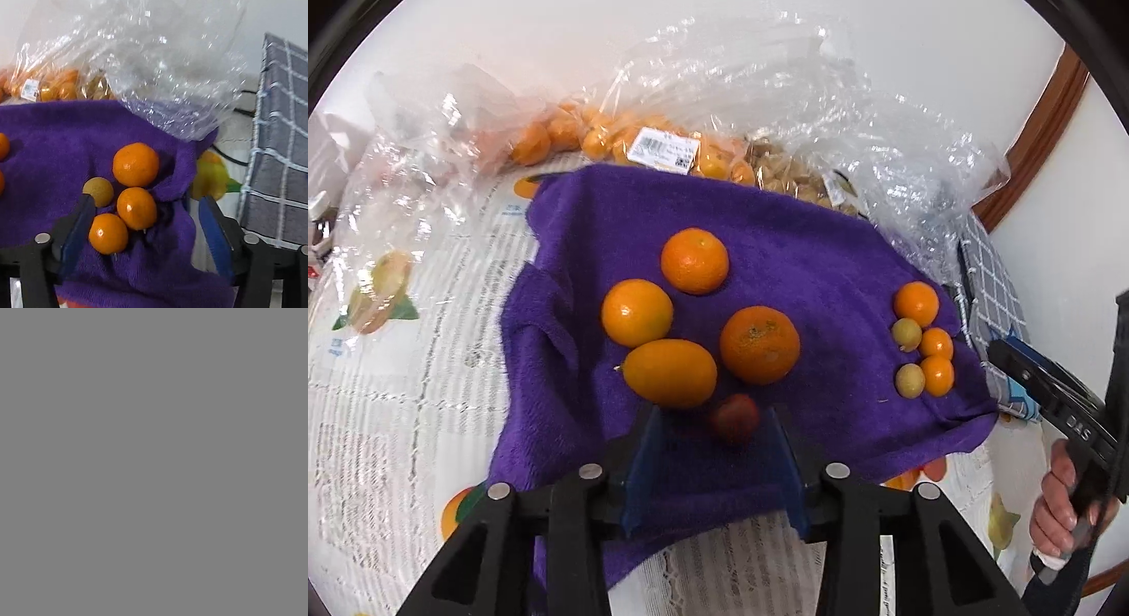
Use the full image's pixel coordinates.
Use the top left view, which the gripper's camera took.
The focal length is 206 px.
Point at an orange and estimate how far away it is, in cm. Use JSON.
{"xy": [136, 207], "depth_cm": 15.4}
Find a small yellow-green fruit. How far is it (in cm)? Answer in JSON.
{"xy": [99, 192], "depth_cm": 17.2}
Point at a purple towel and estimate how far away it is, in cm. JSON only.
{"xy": [49, 135], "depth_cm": 25.9}
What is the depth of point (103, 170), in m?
0.21
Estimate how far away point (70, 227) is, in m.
0.08
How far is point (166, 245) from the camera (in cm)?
14.1
